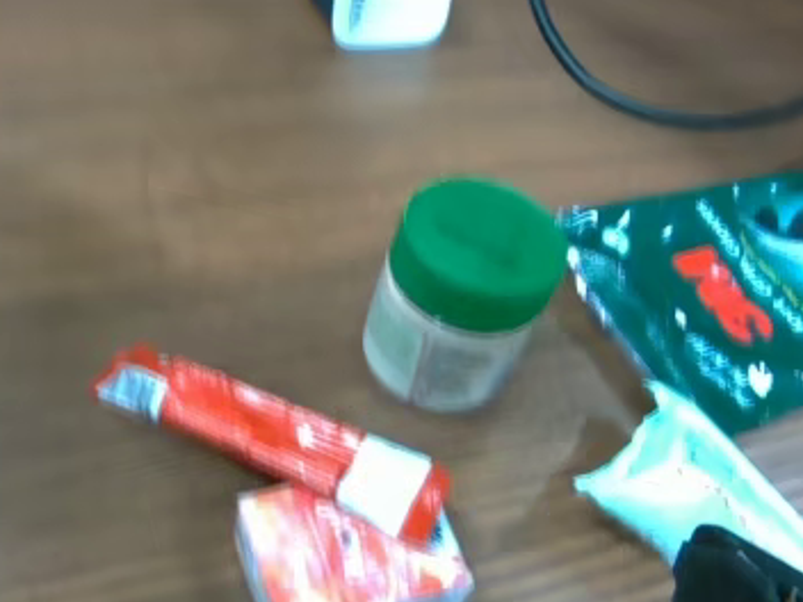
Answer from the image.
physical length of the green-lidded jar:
9.9 centimeters
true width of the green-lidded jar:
6.0 centimeters
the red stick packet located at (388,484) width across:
2.6 centimeters
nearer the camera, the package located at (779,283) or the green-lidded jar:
The green-lidded jar
